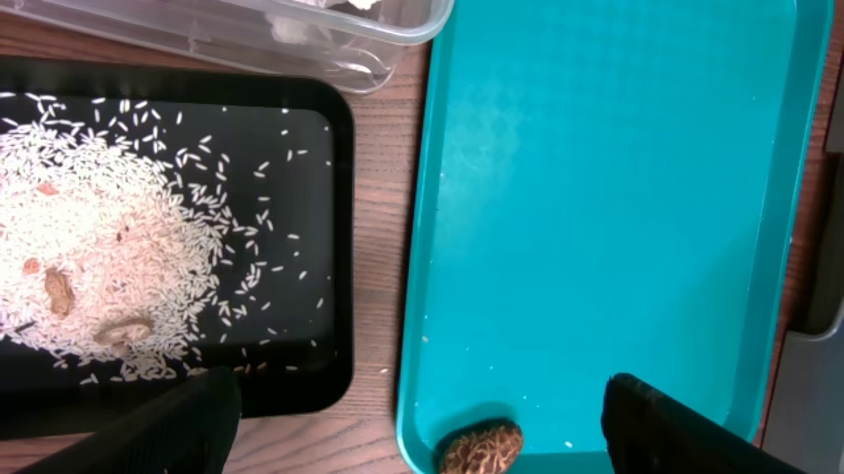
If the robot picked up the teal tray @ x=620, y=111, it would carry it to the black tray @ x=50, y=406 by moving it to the left in the frame.
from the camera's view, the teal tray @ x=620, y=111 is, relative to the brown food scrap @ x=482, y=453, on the right.
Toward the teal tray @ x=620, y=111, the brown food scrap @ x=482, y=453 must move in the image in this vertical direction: up.
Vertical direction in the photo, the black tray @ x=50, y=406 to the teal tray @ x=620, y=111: up.
